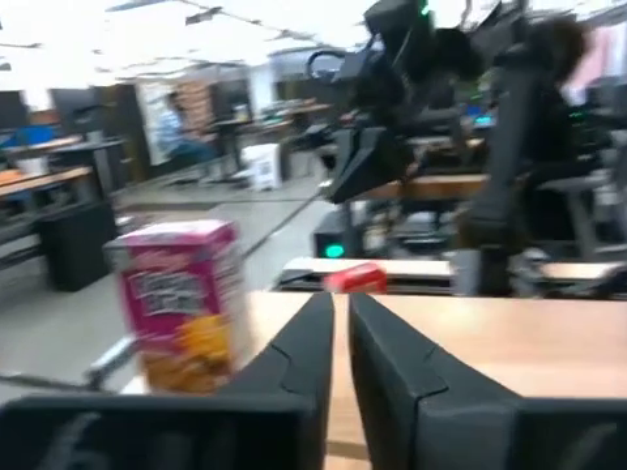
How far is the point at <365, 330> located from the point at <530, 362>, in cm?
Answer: Somewhere around 27.1 cm.
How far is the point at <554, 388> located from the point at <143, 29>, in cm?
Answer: Somewhere around 526.3 cm.
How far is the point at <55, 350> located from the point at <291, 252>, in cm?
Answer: Somewhere around 169.9 cm.
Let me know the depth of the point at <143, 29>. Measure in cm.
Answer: Approximately 454.4 cm.
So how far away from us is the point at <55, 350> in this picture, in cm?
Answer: The camera is 230.1 cm from the point at <55, 350>.
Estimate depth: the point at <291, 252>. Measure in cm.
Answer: The camera is 331.9 cm from the point at <291, 252>.
